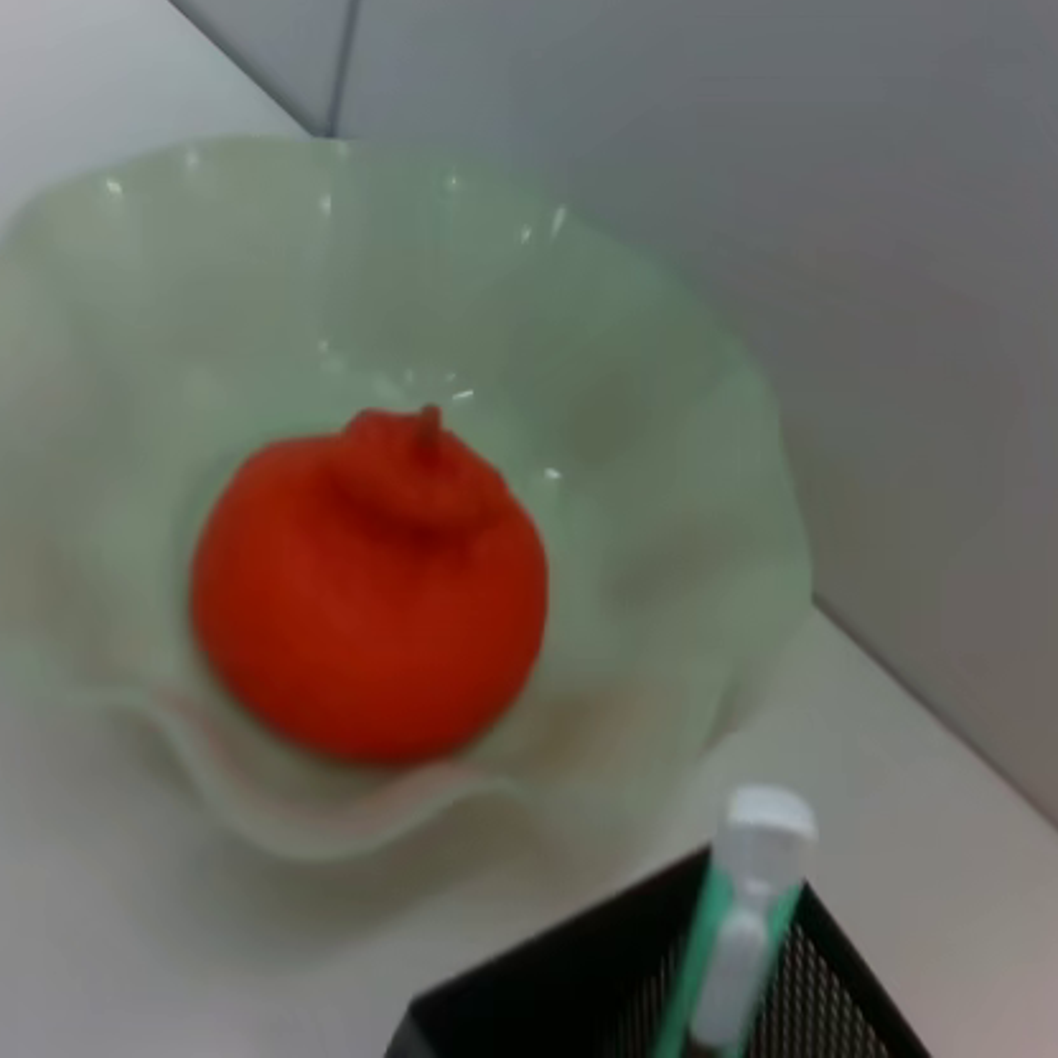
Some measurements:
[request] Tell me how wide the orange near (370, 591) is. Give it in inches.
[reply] 3.1 inches
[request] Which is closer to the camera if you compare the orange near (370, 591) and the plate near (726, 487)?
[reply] the orange
